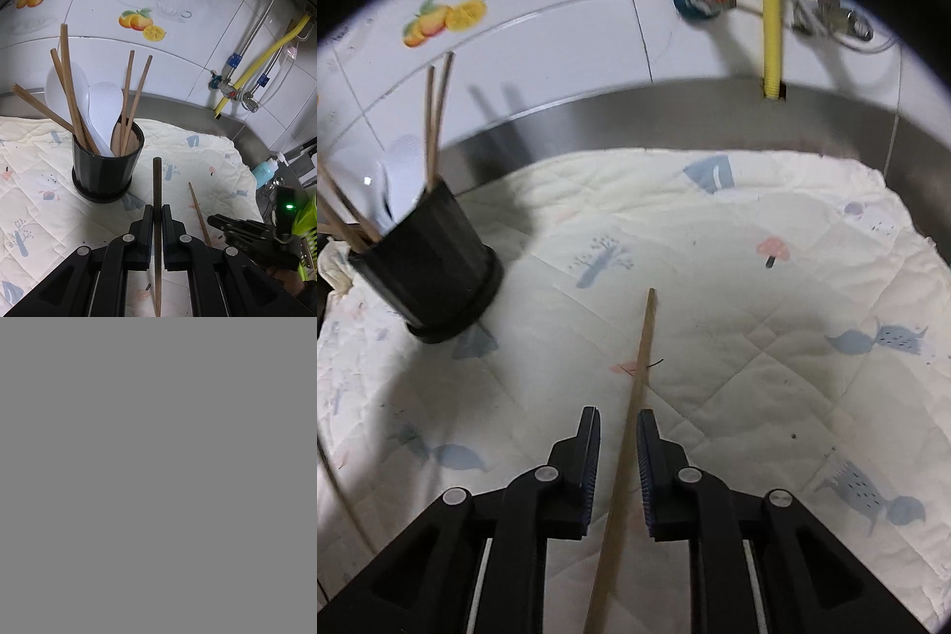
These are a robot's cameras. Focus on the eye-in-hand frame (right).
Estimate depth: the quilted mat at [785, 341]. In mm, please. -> About 171 mm.
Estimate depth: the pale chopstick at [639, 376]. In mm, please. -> About 176 mm.
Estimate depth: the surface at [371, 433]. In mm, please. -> About 175 mm.
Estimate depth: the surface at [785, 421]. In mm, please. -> About 142 mm.
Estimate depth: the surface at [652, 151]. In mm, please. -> About 267 mm.
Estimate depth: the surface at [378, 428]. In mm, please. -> About 177 mm.
